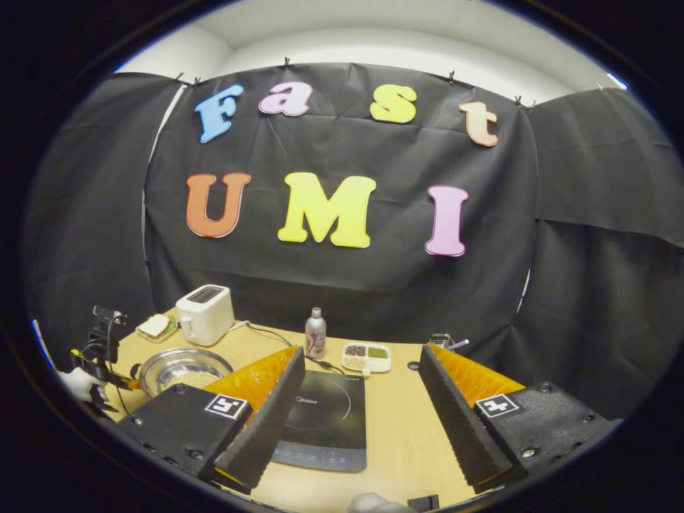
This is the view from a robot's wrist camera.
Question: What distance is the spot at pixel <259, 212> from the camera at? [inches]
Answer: 34.8 inches

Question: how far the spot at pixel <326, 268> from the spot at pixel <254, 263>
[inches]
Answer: 11.9 inches

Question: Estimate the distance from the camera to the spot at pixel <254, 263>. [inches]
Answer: 35.7 inches

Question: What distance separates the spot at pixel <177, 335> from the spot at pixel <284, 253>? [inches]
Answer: 23.0 inches

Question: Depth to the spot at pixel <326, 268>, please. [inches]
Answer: 35.2 inches

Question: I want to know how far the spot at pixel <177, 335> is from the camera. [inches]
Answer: 25.3 inches

